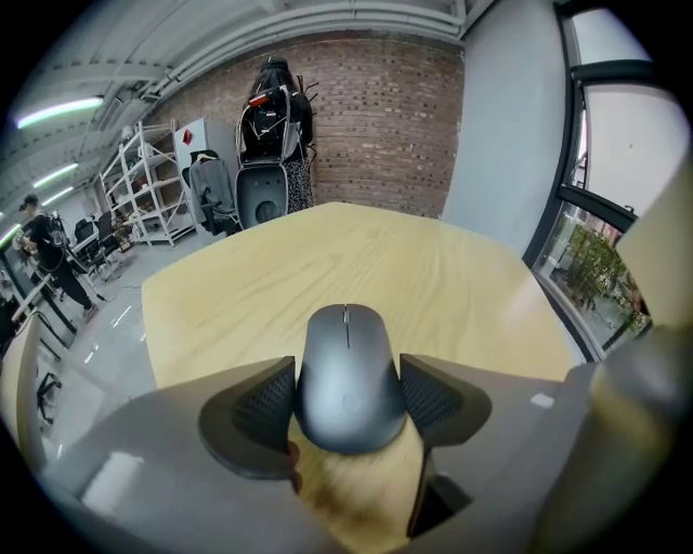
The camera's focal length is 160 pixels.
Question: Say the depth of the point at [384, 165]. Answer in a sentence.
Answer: The camera's distance to the point at [384, 165] comes out to 1.58 metres.

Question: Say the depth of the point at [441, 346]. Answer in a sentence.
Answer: The camera's distance to the point at [441, 346] comes out to 0.12 metres.

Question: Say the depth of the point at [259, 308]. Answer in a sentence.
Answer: The camera's distance to the point at [259, 308] comes out to 0.15 metres.

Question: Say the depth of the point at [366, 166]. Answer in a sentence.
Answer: The camera's distance to the point at [366, 166] comes out to 1.61 metres.

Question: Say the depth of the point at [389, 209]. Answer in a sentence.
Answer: The camera's distance to the point at [389, 209] comes out to 1.89 metres.

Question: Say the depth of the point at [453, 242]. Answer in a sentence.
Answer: The camera's distance to the point at [453, 242] comes out to 0.31 metres.

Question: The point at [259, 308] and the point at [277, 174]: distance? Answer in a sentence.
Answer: The estimated distance from the point at [277, 174] to the point at [259, 308] is 0.87 metres.

